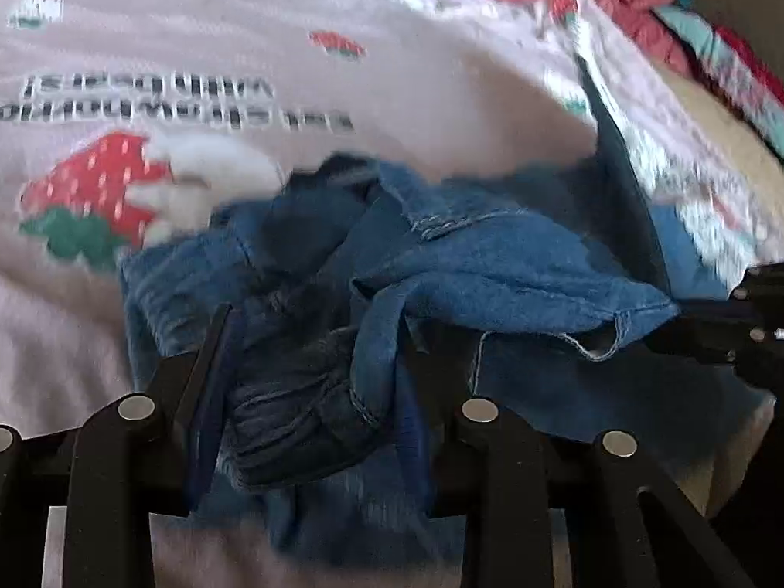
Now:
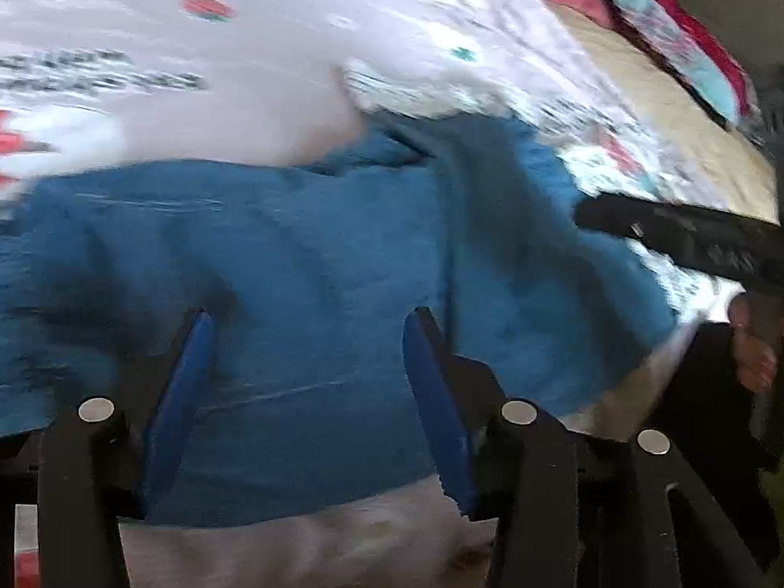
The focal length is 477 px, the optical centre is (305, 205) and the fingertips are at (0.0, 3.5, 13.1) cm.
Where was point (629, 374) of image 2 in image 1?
[727, 440]
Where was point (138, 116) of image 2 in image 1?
[290, 154]
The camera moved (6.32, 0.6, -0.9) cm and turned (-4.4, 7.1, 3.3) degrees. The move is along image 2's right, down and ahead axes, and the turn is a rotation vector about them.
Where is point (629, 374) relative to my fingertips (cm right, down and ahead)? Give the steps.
In image 1: (727, 440)
Lens distortion: too large to triangulate
Depth: about 25.5 cm
Right of the camera: about 22.2 cm
Down from the camera: about 11.5 cm
From the fingertips = (right, down, depth) - fingertips = (22.2, 11.5, 25.5) - (0.0, 3.5, 13.1) = (22.2, 8.0, 12.4) cm
Would the fingertips close on that exact spot? no
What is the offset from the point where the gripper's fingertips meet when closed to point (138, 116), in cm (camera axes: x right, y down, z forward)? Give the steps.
In image 1: (290, 154)
Lens distortion: too large to triangulate
Depth: about 30.6 cm
Right of the camera: about -11.3 cm
Down from the camera: about -6.1 cm
From the fingertips = (right, down, depth) - fingertips = (-11.3, -6.1, 30.6) - (0.0, 3.5, 13.1) = (-11.3, -9.6, 17.5) cm
Would the fingertips close on that exact spot? no
